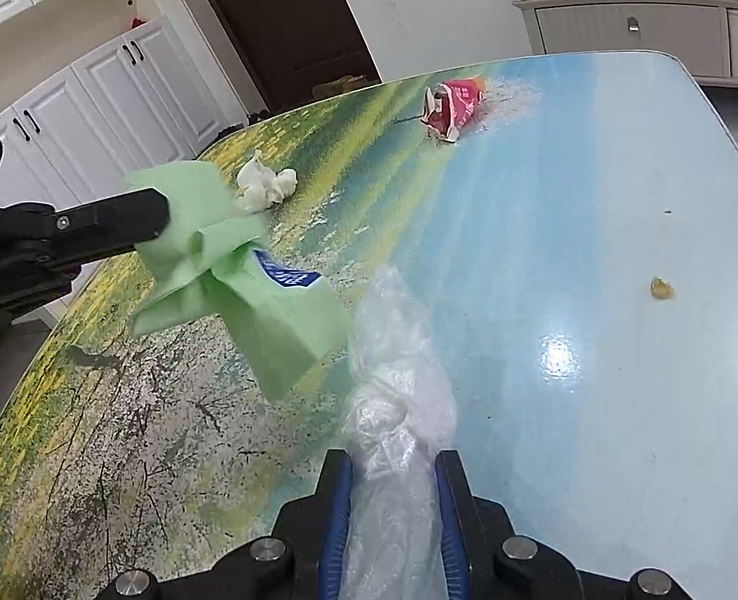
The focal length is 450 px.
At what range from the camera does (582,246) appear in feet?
0.587

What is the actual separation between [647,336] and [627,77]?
0.271 m

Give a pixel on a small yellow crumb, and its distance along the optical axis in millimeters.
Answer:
[661,288], 147 millimeters

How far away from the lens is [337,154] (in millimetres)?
355

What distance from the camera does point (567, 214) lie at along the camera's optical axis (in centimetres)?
19.7

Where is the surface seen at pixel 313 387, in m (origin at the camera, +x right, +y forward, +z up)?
(-0.023, 0.182, -0.036)

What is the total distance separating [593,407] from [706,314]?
6.1 centimetres

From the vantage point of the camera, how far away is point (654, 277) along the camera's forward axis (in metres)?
0.152

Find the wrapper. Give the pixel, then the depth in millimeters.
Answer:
(245, 295), 155 millimeters

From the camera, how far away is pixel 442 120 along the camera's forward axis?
0.293 m

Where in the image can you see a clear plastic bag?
(398, 397)

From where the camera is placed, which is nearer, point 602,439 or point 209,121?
point 602,439

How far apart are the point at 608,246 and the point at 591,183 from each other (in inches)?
2.07

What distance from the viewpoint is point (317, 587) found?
0.213ft

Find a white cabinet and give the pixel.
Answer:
(725, 41)

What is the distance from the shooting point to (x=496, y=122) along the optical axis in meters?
0.294

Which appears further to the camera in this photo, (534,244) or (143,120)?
(143,120)

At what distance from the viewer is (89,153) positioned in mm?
1625

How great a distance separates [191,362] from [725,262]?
0.872 ft

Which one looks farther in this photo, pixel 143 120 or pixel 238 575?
pixel 143 120

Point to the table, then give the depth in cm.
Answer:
[653,194], 18.5 cm

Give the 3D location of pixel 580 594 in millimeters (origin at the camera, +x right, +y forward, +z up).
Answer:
(34, 55, -47)
